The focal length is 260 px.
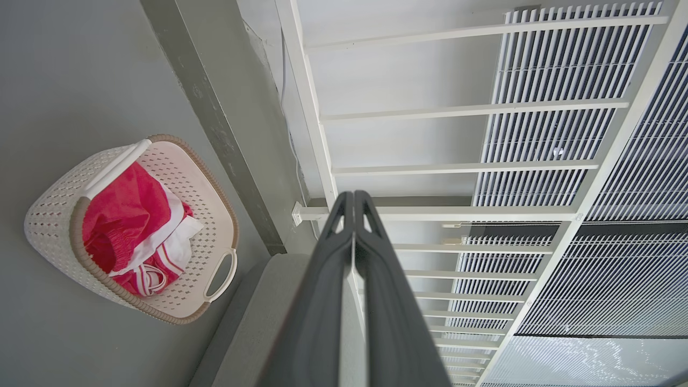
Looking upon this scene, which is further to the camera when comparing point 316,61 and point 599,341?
point 599,341

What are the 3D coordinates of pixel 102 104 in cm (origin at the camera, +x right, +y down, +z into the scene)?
(-41.7, -13.9, 43.6)

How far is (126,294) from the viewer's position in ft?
1.073

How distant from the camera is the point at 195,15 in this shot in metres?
0.554

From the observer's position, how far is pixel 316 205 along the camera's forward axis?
1247 millimetres

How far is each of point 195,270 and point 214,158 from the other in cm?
32.0

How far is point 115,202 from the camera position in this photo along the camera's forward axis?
0.368m

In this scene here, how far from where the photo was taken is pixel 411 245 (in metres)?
1.120

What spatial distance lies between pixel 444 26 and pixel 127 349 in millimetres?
1107

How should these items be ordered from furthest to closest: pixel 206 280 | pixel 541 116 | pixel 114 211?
pixel 541 116
pixel 206 280
pixel 114 211

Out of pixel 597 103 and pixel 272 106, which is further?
pixel 272 106

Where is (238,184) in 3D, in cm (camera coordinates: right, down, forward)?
(-31.5, -0.1, 79.0)

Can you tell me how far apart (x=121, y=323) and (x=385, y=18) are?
0.990 meters

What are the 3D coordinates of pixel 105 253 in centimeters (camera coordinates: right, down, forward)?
(-36.0, 10.6, 38.2)

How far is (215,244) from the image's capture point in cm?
56.3

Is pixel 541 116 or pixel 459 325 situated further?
pixel 459 325

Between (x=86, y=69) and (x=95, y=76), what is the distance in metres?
0.016

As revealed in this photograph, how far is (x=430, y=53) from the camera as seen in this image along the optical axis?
85.8 centimetres

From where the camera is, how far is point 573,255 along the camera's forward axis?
1.103 m

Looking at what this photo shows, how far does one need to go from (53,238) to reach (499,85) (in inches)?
37.70

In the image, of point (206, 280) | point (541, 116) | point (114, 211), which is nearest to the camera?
point (114, 211)

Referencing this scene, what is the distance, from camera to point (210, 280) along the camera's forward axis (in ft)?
1.682

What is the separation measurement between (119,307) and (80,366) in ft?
0.318
